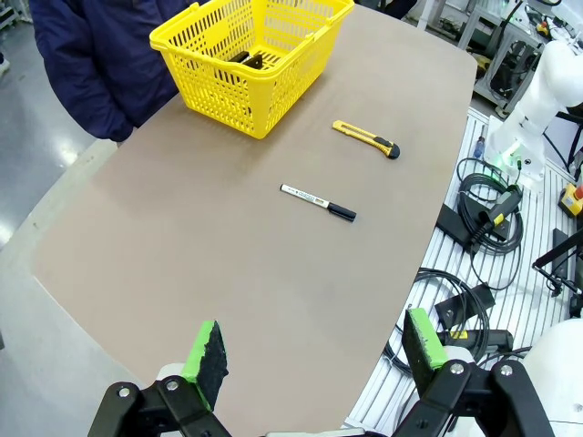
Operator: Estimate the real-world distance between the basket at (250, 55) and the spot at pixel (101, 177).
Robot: 0.453m.
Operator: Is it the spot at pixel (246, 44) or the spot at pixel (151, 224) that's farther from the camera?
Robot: The spot at pixel (246, 44).
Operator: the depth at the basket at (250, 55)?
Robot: 0.733m.
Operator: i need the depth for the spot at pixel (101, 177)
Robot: 0.554m.
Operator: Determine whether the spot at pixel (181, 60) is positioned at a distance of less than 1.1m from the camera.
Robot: Yes.
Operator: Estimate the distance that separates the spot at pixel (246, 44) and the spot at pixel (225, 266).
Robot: 0.540m.
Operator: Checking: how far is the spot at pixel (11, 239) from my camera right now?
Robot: 1.366m.
